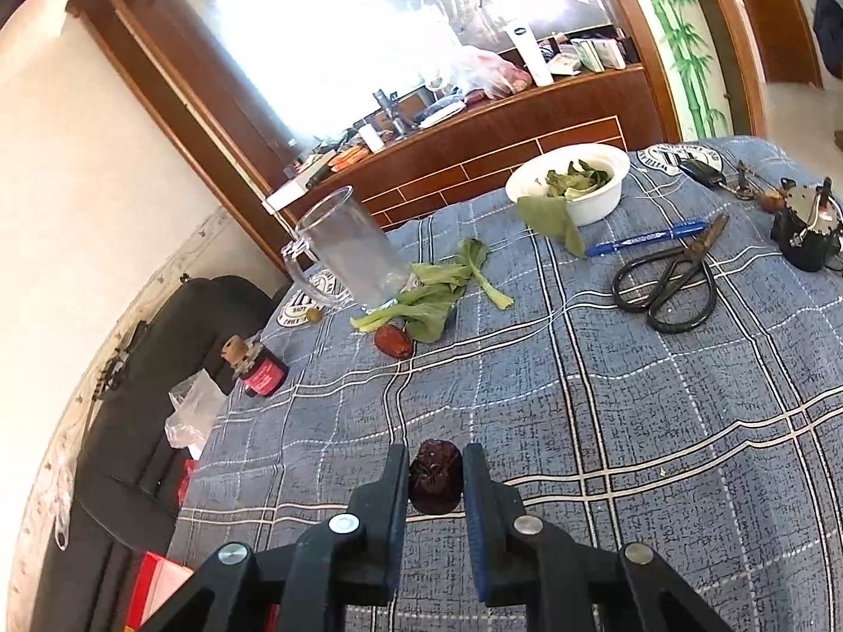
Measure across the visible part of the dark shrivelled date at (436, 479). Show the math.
Physical span ≈ 2.5 cm
Endpoints: (436, 439), (436, 515)
Apparent span = 515 − 439 = 76 px
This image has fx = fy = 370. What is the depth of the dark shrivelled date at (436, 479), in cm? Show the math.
Depth = focal length × physical span / apparent span = 370 × 2.5 / 76 = 12.2 cm
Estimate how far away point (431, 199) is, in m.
0.898
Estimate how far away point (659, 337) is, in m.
0.236
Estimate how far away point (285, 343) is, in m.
0.526
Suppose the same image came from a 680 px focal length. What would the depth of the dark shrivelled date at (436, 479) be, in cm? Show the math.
Depth = focal length × physical span / apparent span = 680 × 2.5 / 76 = 22.4 cm
